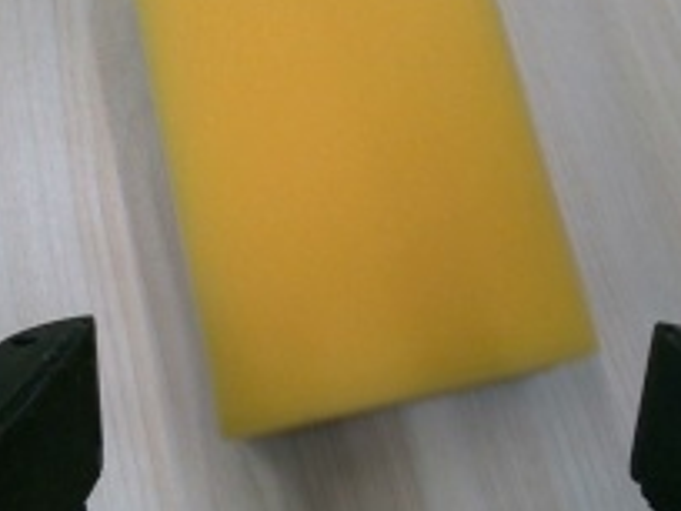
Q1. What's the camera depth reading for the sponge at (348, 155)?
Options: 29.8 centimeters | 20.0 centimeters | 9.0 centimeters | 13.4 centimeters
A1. 13.4 centimeters

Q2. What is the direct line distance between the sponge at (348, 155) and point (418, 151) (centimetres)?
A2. 1.3 centimeters

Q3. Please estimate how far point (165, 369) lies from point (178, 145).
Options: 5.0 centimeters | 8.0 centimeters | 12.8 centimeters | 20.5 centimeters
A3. 5.0 centimeters

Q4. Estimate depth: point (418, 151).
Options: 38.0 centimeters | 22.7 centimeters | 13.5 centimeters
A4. 13.5 centimeters

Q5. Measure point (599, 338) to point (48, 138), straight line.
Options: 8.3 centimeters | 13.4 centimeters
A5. 13.4 centimeters

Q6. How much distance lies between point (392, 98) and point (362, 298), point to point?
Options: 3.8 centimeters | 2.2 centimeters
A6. 3.8 centimeters

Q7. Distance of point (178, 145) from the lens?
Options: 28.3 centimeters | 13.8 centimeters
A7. 13.8 centimeters

